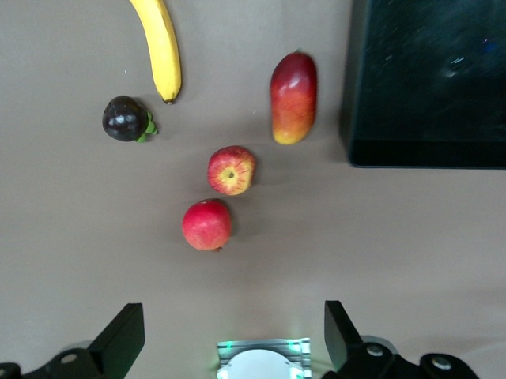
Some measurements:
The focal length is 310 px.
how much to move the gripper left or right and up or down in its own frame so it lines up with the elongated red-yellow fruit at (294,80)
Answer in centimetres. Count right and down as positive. +5.7, -17.9
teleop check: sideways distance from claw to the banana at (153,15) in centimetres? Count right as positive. -11.4
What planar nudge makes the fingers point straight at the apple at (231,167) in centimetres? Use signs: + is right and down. -2.4, -7.4
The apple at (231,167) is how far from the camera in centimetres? 42.5
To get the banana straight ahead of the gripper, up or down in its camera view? up
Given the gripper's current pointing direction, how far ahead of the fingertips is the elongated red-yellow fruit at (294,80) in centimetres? 22.3
